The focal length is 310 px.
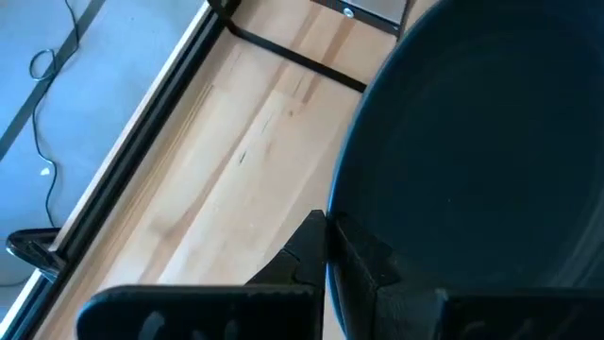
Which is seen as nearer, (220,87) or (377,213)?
(377,213)

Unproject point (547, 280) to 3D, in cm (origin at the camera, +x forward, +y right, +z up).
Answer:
(13.8, 11.1, -4.9)

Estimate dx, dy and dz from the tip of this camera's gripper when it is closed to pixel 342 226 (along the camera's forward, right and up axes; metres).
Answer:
(-0.019, 0.001, 0.003)

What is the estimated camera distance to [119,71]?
141.0cm

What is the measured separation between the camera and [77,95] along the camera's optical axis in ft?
4.68

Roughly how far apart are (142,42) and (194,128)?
1.35m

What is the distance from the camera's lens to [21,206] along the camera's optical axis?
1387 mm

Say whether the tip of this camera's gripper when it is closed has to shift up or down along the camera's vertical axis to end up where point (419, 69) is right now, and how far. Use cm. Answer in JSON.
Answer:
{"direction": "up", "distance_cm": 5.7}

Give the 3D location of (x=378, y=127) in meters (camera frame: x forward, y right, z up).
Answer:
(0.114, 0.028, 0.017)

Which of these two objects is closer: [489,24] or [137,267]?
[489,24]

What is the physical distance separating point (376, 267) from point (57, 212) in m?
1.71

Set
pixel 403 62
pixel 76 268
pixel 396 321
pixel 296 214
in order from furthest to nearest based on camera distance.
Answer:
pixel 76 268, pixel 296 214, pixel 403 62, pixel 396 321

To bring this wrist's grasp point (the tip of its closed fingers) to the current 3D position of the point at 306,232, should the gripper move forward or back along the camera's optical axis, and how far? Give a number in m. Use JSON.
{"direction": "back", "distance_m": 0.024}

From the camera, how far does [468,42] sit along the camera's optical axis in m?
0.12

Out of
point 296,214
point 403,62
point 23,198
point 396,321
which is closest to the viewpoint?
point 396,321

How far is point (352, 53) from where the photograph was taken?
343 mm

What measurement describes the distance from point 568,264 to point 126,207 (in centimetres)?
39.3

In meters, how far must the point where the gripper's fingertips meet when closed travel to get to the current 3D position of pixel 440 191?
0.05

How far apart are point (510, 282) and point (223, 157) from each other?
0.944 ft

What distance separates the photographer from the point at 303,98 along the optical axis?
343 millimetres

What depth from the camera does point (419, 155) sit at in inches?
4.76

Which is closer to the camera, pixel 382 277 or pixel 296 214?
pixel 382 277

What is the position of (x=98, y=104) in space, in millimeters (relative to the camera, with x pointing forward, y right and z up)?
(1400, -950, 315)

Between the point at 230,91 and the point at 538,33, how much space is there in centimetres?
30.0

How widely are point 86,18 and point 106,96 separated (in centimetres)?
44.7

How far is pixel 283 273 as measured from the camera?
6.3 centimetres

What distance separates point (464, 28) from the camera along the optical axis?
11.3 cm
